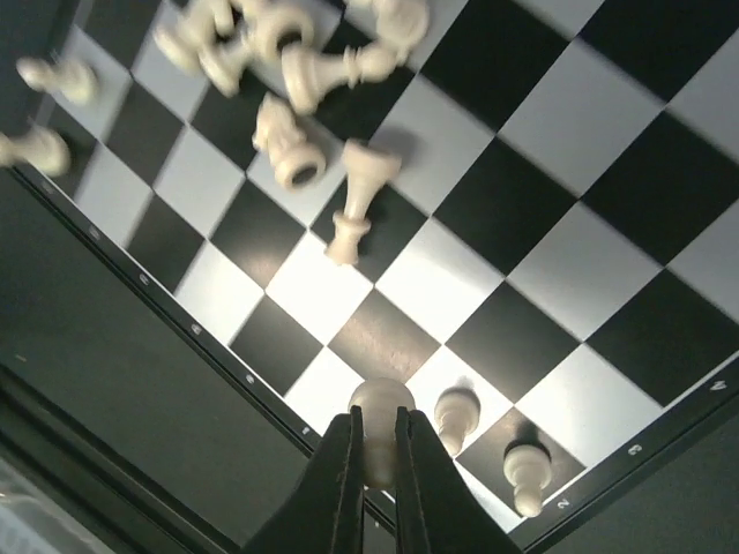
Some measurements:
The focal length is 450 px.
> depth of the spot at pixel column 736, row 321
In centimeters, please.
12.9 cm.
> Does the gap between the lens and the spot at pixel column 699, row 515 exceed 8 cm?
Yes.
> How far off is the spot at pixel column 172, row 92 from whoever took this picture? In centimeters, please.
17.0 cm.
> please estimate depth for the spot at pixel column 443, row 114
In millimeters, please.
141 mm.
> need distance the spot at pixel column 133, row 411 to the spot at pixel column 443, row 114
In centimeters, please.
21.0 cm.
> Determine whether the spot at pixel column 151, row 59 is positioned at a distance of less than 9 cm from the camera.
No.
